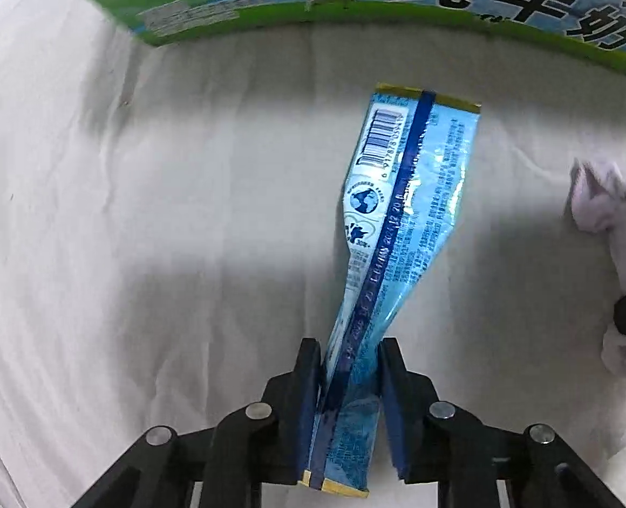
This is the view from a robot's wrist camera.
| pixel (145, 475) vs pixel (505, 201) nearer | Pixel (145, 475). |
| 3D dist pixel (505, 201) to pixel (507, 341) | 0.058m. |
| depth of pixel (198, 406) | 0.136m. |
| pixel (216, 414) to pixel (431, 232) dist | 0.120m. |
